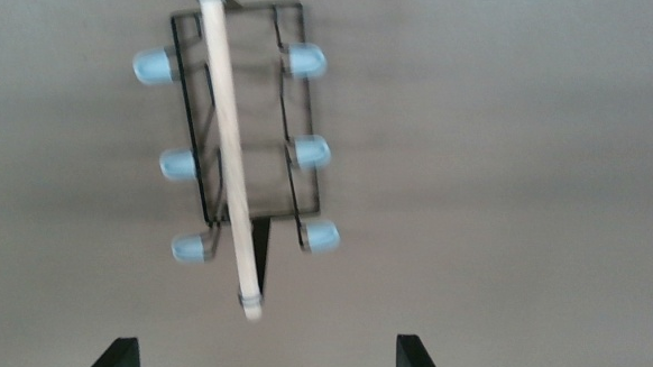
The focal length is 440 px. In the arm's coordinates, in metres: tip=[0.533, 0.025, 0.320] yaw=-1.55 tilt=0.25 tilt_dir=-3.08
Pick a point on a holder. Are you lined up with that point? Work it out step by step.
Holder: at (229, 141)
Where the gripper would land: (284, 136)
Offset right in the picture ≈ -0.032 m
Offset up in the picture ≈ 0.044 m
Picture right, in the arm's axes = (cos(yaw), sin(yaw)) = (cos(-1.55), sin(-1.55)) = (0.021, -1.000)
Picture up, in the arm's axes = (-sin(yaw), cos(yaw)) = (1.000, 0.021)
Move = offset right × picture right + offset up × picture up = -0.032 × (0.021, -1.000) + 0.044 × (1.000, 0.021) = (0.043, 0.033) m
Goal = tip + move = (0.533, 0.025) + (0.043, 0.033) = (0.576, 0.058) m
Length of the move = √(0.043² + 0.033²) = 0.054 m
Lined up (within 0.02 m)? 0.054 ≥ 0.02, so no
